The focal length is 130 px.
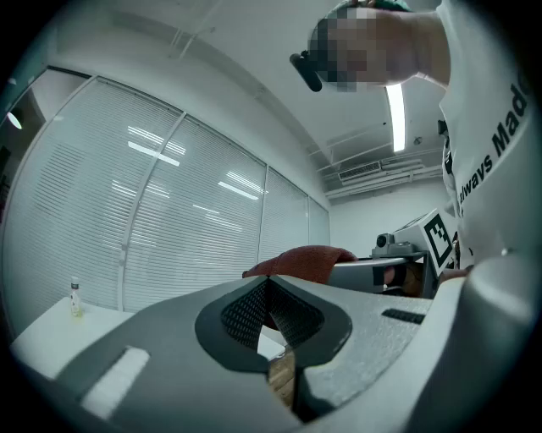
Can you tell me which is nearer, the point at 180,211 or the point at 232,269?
the point at 180,211

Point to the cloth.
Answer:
(304, 260)

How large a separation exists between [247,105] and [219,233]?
1779mm

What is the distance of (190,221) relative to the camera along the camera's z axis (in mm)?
847

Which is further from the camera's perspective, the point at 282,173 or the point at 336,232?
the point at 336,232

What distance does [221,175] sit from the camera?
110.1 cm

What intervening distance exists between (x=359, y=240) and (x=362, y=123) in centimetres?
238.6

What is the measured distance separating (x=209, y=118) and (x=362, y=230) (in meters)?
3.39

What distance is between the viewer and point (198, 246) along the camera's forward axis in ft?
2.82

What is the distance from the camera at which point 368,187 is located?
2.41 m

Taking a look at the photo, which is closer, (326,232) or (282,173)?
(282,173)

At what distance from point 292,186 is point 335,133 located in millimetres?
1383

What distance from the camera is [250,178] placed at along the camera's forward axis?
1.34 meters

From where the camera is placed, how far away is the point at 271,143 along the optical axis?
67.54 inches

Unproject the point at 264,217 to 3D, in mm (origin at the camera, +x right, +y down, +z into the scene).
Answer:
(-74, 31, 1386)

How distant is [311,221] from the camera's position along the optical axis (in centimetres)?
222.5

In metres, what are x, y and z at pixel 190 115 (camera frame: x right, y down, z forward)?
(-0.741, -0.910, 0.872)

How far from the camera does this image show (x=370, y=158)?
2.41 meters
